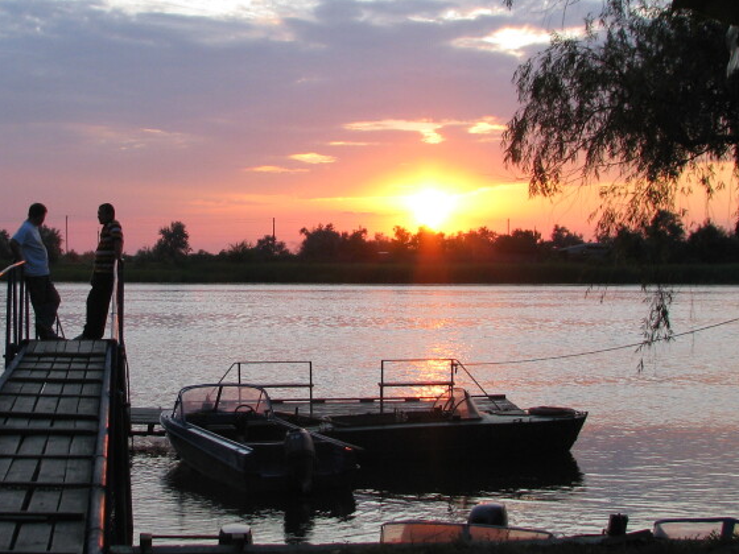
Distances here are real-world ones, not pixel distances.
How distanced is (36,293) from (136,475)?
12222 millimetres

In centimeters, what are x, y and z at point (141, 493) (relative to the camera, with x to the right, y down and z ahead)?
(-486, 465, 2262)

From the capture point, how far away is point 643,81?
12806 mm

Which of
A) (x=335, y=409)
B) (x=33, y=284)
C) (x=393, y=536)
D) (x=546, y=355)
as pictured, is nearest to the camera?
(x=393, y=536)

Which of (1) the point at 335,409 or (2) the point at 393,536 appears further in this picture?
(1) the point at 335,409

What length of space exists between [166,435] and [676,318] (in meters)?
41.9

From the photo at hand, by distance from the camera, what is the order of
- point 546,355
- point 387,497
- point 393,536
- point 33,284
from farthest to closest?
point 546,355
point 387,497
point 33,284
point 393,536

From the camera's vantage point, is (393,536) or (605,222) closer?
(393,536)

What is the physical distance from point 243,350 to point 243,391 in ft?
71.7

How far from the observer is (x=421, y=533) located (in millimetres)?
10291

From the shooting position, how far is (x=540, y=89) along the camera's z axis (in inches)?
566

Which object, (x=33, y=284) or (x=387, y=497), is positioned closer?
(x=33, y=284)

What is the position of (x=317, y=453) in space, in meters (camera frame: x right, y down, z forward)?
(-1.08, 3.62, 22.06)

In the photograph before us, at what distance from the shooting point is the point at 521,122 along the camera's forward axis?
1457 cm

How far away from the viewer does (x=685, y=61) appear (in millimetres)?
12182

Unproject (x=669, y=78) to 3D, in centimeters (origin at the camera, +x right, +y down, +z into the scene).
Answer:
(339, -226, 1254)

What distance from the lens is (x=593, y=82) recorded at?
13.8 metres

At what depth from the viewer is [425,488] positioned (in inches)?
942

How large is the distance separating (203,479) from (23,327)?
35.9 ft

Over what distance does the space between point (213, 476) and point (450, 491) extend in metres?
5.21

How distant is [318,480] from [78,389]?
39.8ft

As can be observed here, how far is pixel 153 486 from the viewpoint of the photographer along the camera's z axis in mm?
23445

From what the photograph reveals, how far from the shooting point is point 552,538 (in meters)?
8.10
